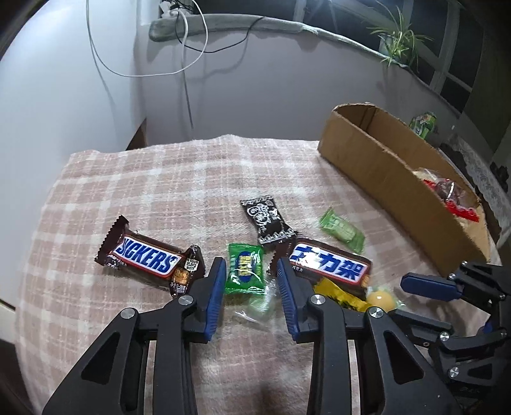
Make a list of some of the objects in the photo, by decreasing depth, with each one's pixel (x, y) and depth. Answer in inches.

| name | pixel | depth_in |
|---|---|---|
| green plastic package | [333, 224] | 6.3 |
| black candy wrapper | [263, 211] | 6.1 |
| brown Snickers bar | [312, 260] | 4.8 |
| green plastic package | [245, 275] | 4.6 |
| clear plastic candy wrapper | [258, 309] | 4.6 |
| brown Snickers bar | [159, 264] | 4.4 |
| yellow candy wrapper | [325, 287] | 4.3 |
| round yellow candy | [383, 299] | 4.2 |

